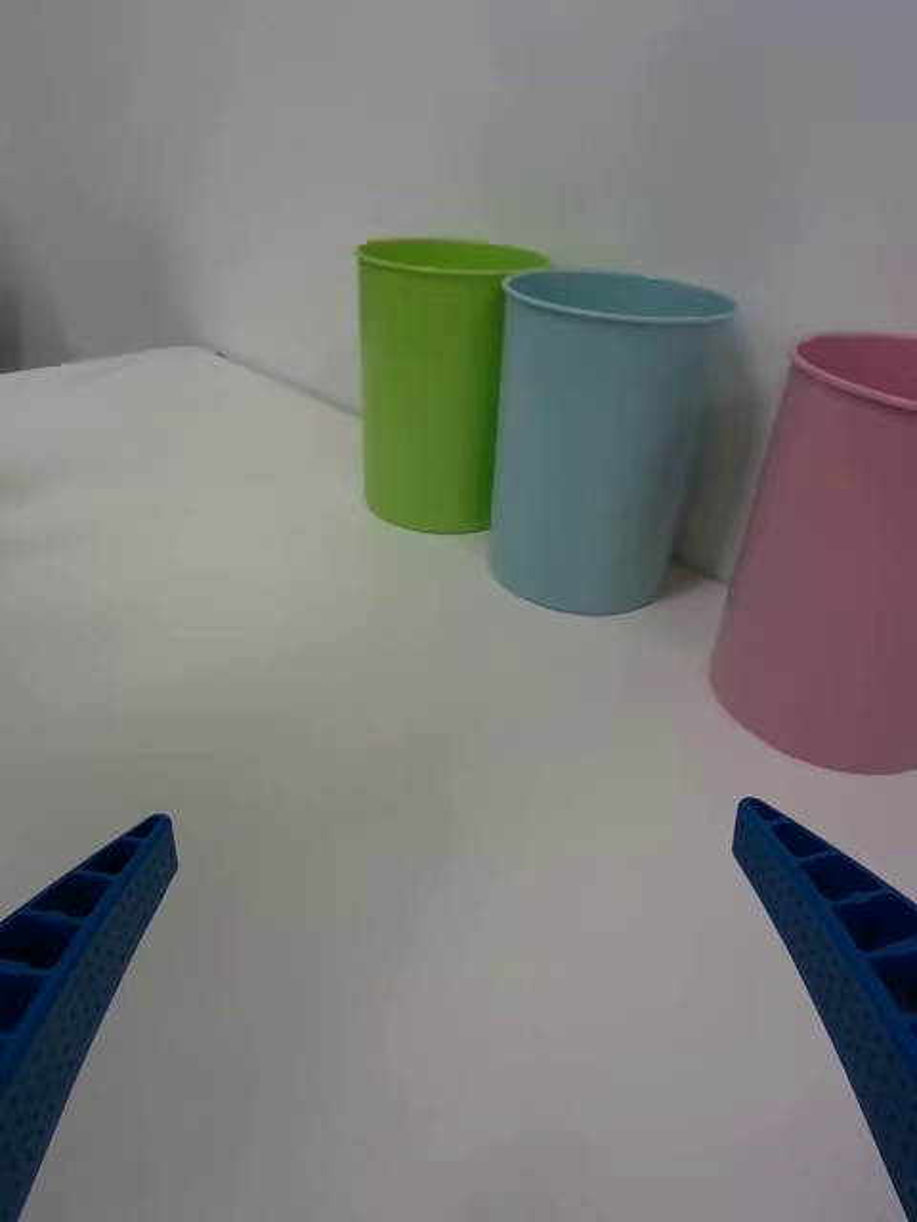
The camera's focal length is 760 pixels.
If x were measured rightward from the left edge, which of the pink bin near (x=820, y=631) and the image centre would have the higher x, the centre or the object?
The object.

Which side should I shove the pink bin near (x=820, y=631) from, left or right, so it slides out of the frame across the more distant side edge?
Right.

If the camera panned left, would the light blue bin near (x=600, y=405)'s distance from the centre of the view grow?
Yes.

